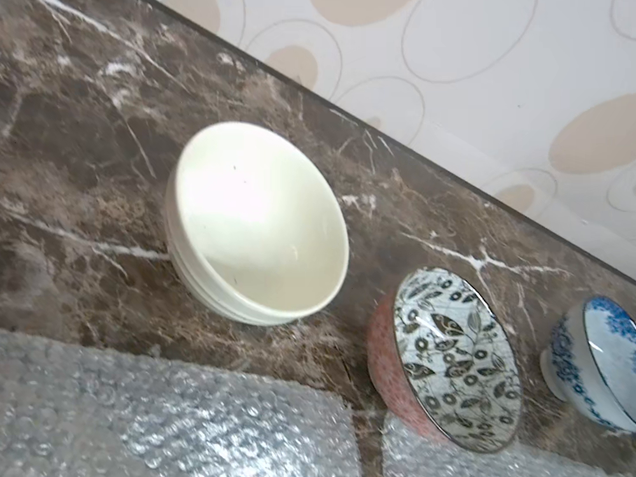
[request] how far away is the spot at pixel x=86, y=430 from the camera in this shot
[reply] Approx. 7.3 inches
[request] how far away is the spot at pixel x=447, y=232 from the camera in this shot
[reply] Approx. 19.1 inches
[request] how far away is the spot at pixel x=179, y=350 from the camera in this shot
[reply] Approx. 9.4 inches
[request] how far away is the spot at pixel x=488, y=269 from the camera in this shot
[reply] Approx. 19.8 inches
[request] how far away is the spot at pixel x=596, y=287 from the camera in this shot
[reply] Approx. 25.3 inches
